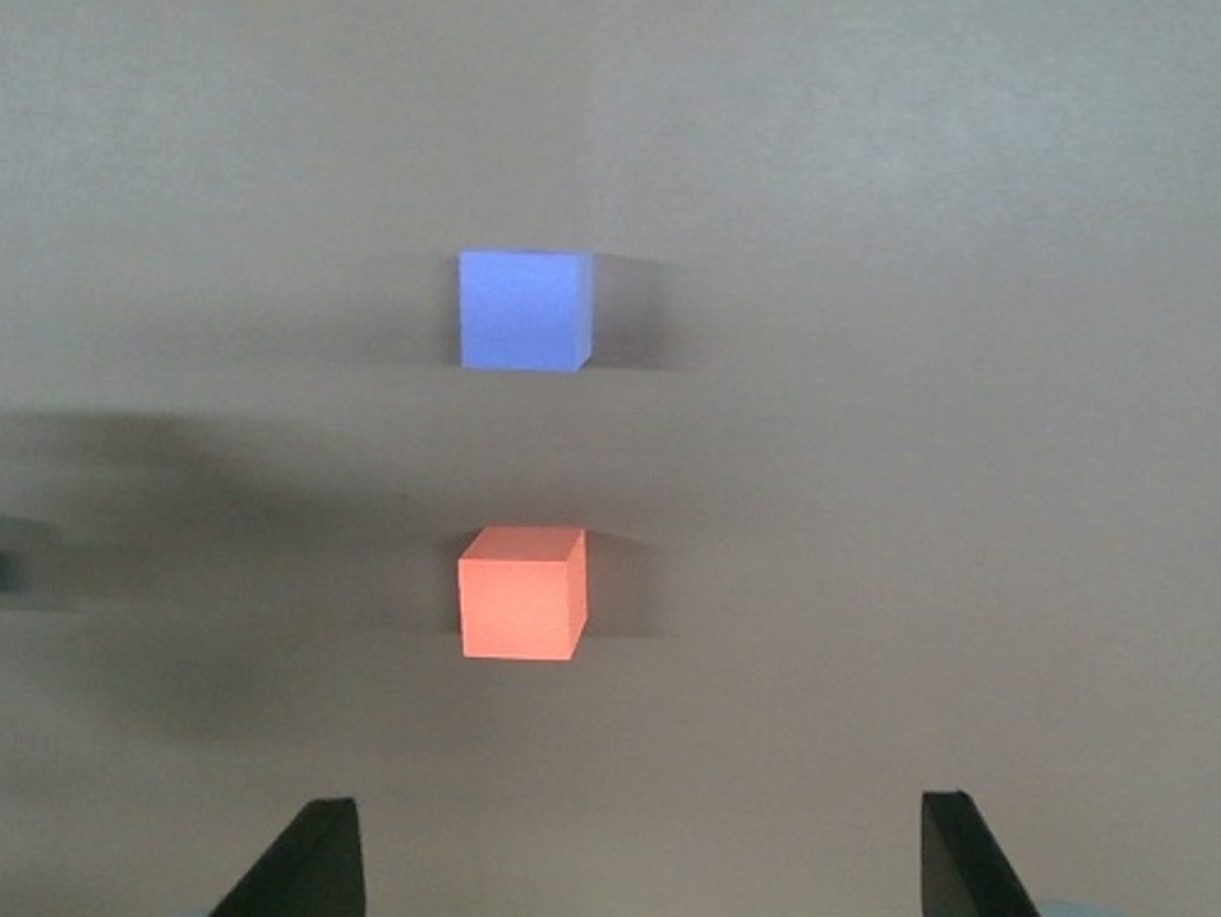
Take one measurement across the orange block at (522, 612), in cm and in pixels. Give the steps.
Actual size ≈ 7.9 cm
Edges: (522, 528), (522, 660)
Size in pixels = 660 − 528 = 132 px
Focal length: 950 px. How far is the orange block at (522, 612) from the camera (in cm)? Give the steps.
Distance from the camera = focal length × actual size ÷ size in pixels = 950 × 7.9 ÷ 132 = 56.9 cm
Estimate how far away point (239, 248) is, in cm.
55.0
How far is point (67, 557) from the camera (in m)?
0.605
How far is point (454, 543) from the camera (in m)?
0.591
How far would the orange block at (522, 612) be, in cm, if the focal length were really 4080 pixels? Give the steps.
Distance from the camera = focal length × actual size ÷ size in pixels = 4080 × 7.9 ÷ 132 = 244.2 cm
